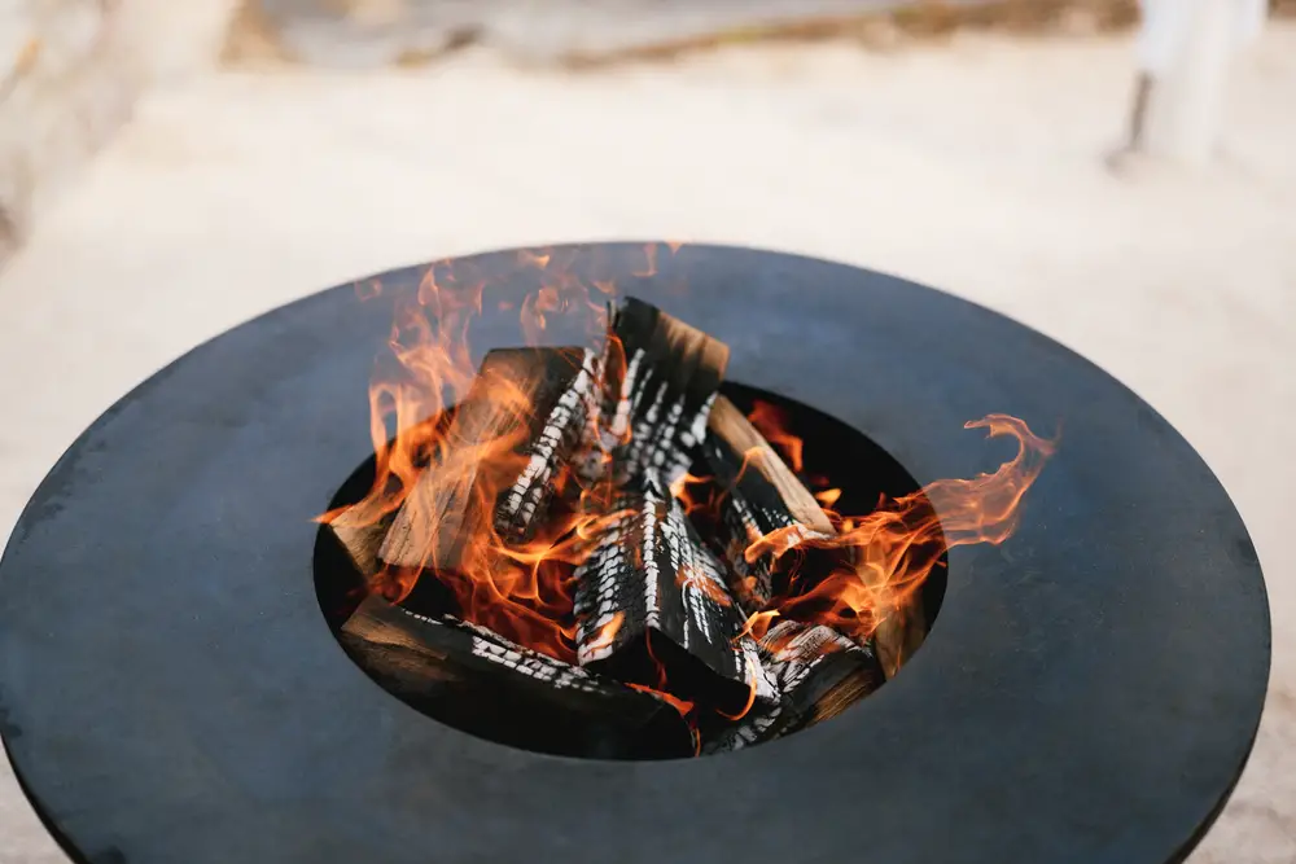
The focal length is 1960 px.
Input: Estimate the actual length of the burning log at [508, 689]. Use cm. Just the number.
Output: 27
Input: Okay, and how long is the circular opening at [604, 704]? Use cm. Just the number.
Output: 44
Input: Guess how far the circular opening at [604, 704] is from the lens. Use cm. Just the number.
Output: 143
